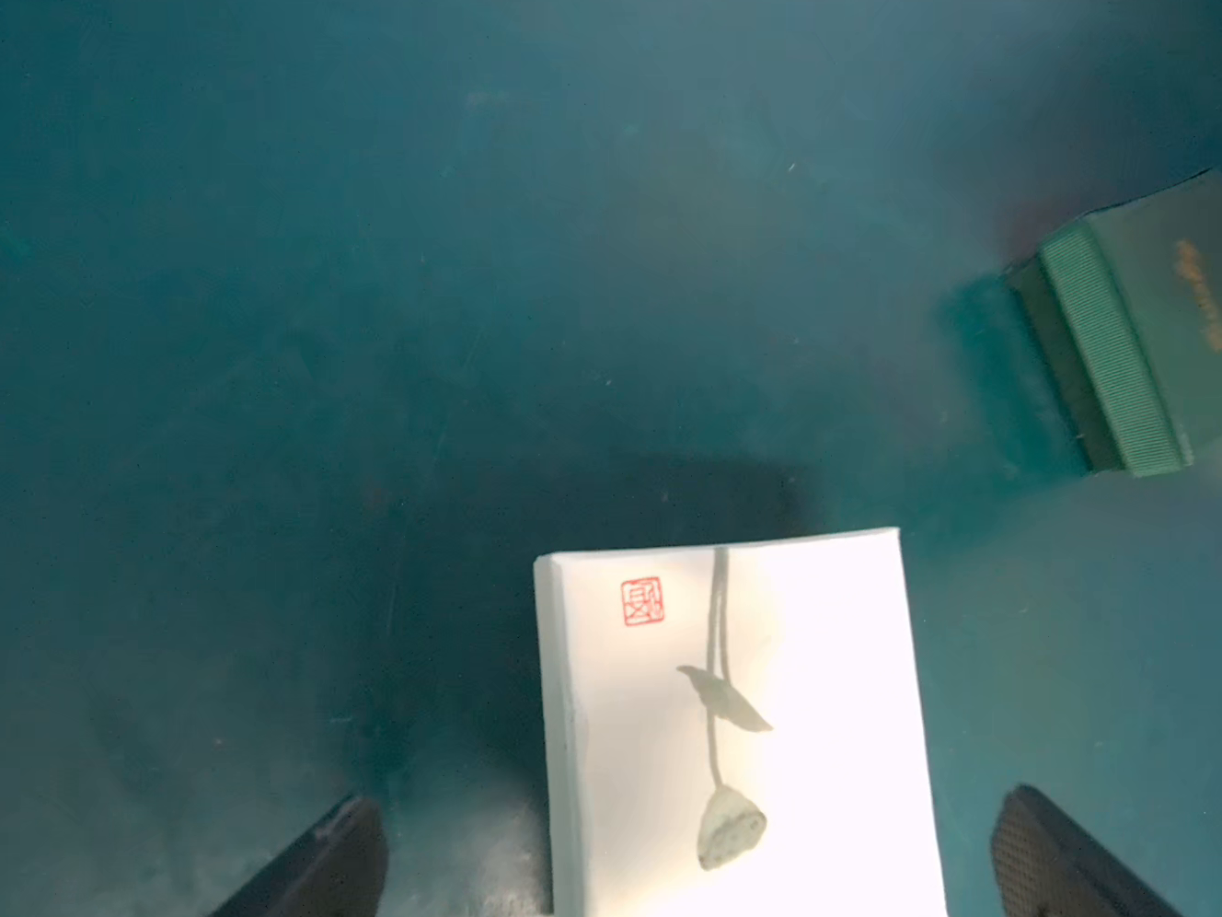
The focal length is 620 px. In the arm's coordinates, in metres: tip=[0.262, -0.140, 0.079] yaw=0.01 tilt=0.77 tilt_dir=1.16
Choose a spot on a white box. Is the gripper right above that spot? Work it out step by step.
White box: at (743, 834)
Going straight down, the gripper lands at: (633, 741)
Error right in the picture ≈ 0.024 m
Error up in the picture ≈ -0.019 m
Picture right, in the arm's axes = (cos(yaw), sin(yaw)) = (cos(0.01), sin(0.01)) = (1.000, 0.010)
Picture up, in the arm's axes = (-sin(yaw), cos(yaw)) = (-0.010, 1.000)
Move = error right × picture right + error up × picture up = 0.024 × (1.000, 0.010) + (-0.019) × (-0.010, 1.000) = (0.024, -0.019) m
Target = tip + move = (0.262, -0.140) + (0.024, -0.019) = (0.286, -0.159) m
Length of the move = √(0.024² + (-0.019)²) = 0.031 m
Lined up (within 0.02 m)? 0.031 ≥ 0.02, so no
